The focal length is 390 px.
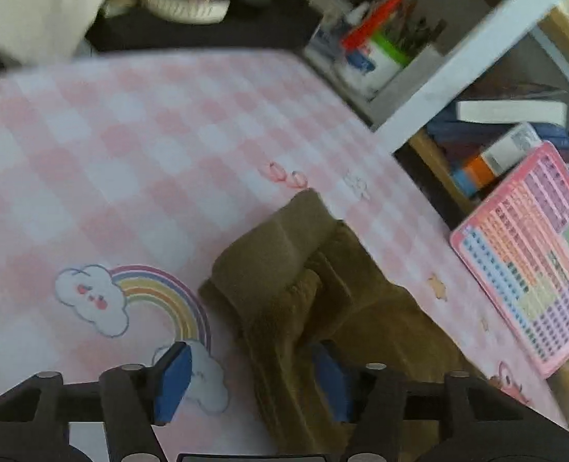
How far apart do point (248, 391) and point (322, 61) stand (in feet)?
1.811

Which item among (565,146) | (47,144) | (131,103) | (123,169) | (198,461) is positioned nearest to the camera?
(198,461)

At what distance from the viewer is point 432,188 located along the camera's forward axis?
566 mm

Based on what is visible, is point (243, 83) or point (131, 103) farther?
point (243, 83)

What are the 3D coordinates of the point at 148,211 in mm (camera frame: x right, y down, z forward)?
(-79, -12, 217)

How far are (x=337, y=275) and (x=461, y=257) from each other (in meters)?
0.346

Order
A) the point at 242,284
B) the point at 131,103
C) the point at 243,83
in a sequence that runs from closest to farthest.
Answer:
the point at 242,284 < the point at 131,103 < the point at 243,83

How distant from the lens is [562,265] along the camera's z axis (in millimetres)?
465

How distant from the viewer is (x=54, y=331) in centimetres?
14.6

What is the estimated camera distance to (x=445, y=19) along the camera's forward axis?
0.618m

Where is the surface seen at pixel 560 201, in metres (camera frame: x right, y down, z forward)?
(0.396, -0.049, 0.451)

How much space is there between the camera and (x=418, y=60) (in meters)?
0.521

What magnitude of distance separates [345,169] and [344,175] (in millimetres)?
11

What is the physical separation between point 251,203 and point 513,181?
1.248ft

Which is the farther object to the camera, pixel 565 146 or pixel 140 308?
pixel 565 146

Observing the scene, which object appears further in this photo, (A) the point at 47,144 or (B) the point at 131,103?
(B) the point at 131,103

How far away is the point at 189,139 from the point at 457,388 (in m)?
0.247

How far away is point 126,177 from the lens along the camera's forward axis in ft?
0.724

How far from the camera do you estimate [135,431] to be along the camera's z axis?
65 mm

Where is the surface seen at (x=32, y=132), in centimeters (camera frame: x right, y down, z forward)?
(-14.9, -6.2, 19.2)

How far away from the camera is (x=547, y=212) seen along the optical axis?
45.6 centimetres

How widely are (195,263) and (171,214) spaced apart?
0.112 feet

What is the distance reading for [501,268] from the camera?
0.476 metres
